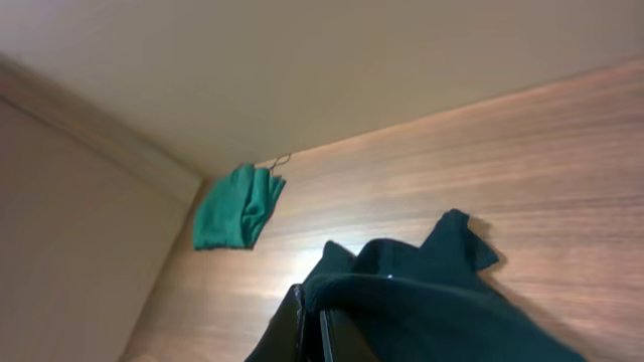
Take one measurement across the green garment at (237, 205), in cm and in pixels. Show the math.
True span ≈ 23.1 cm
Edges: (214, 247), (258, 169)
Span in the image = √((258 - 214)² + (247 - 169)²) = 90 px
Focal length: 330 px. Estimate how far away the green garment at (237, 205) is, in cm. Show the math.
Distance from the camera = focal length × true span / span in the image = 330 × 23.1 / 90 = 84.7 cm
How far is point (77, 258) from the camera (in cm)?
84.3
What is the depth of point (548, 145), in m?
0.476
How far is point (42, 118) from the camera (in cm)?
82.7
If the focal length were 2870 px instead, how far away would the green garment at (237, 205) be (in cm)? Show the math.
Distance from the camera = focal length × true span / span in the image = 2870 × 23.1 / 90 = 736.6 cm
